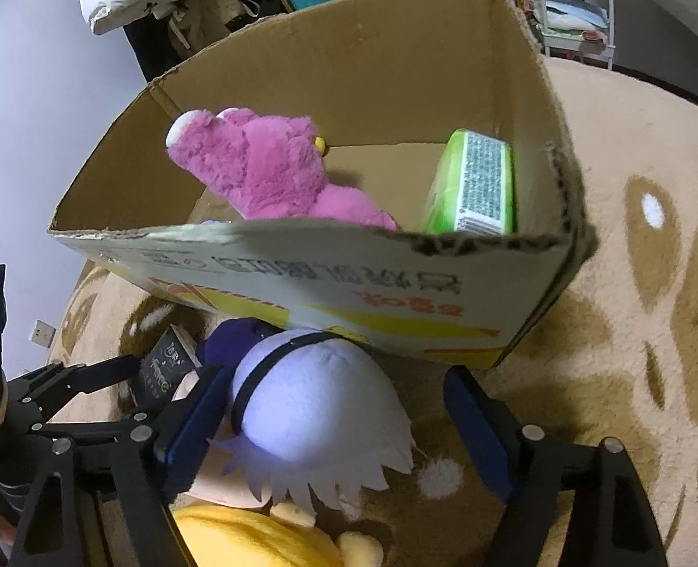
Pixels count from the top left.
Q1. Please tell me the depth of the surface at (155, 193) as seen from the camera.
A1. 8.0 in

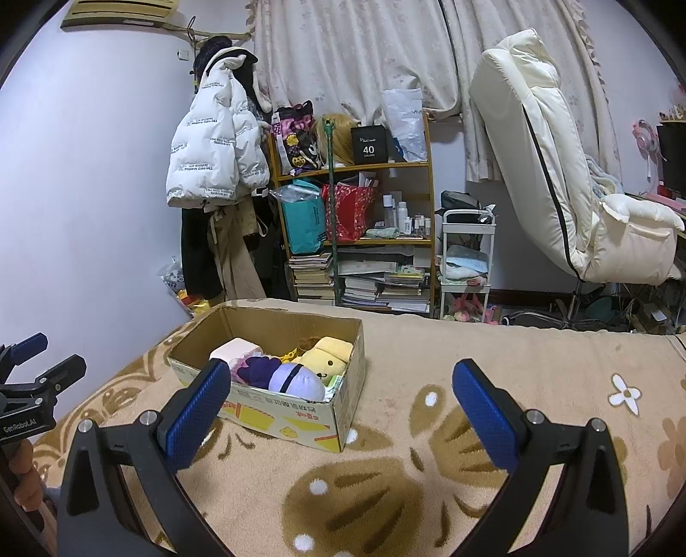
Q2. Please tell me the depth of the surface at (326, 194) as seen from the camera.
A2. 43.0 in

